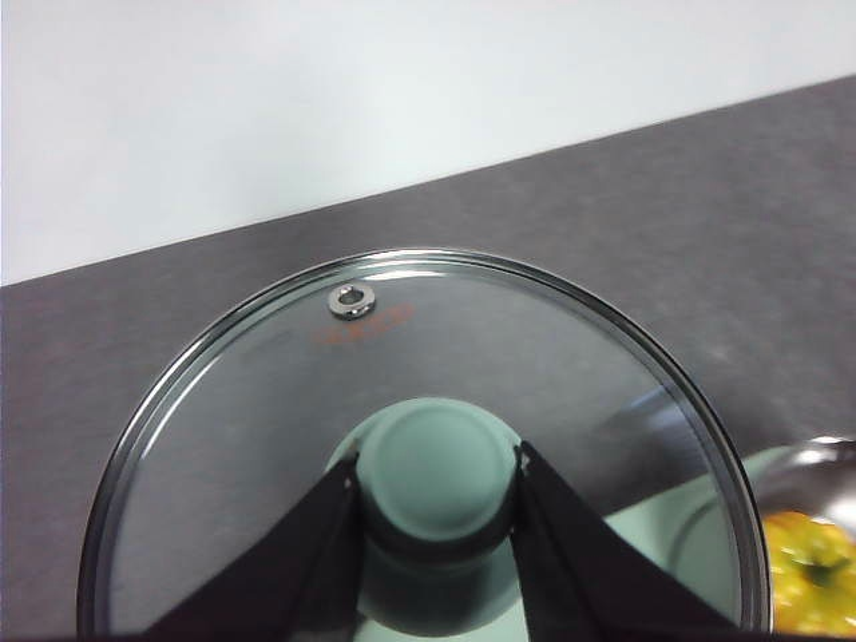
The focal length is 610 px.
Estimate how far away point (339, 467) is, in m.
0.11
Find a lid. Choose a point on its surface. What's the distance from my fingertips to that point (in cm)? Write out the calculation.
Where the fingertips would meet: pixel (443, 467), depth: about 12.3 cm
Lid: pixel (369, 348), depth: about 17.3 cm
Ahead = object depth - fingertip depth = 17.3 - 12.3 = 5.0 cm
Right of the fingertips: about -2.0 cm
Down from the fingertips: about -2.2 cm
Distance = sqrt(ahead^2 + right^2 + down^2) = sqrt(5.0^2 + (-2.0)^2 + (-2.2)^2) = 5.8 cm
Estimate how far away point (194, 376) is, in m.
0.16
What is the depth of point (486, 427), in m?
0.11
